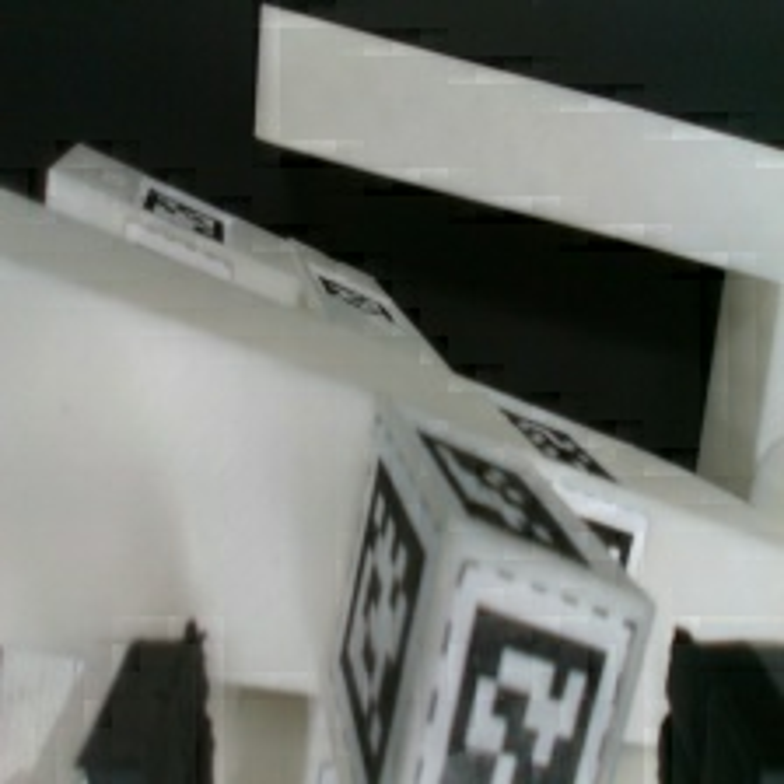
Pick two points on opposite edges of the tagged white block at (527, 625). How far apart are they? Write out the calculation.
Physical size ~ 4.3 cm
Edge pixels: (347, 591), (642, 648)
Size in pixels = sqrt((642 - 347)**2 + (648 - 591)**2) = 300 px
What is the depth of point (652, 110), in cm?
18.1
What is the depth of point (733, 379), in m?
0.18
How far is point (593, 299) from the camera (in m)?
0.19
